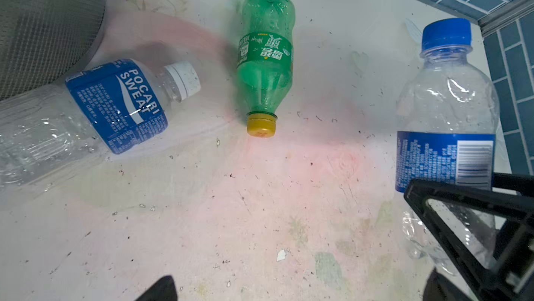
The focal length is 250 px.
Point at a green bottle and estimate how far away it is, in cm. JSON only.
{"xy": [264, 68], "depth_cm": 25.7}
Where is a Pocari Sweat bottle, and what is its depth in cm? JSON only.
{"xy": [448, 107], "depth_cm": 16.1}
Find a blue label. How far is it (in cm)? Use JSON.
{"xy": [111, 91], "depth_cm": 18.8}
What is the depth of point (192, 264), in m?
0.245
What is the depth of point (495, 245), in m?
0.176
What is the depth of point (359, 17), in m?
0.423
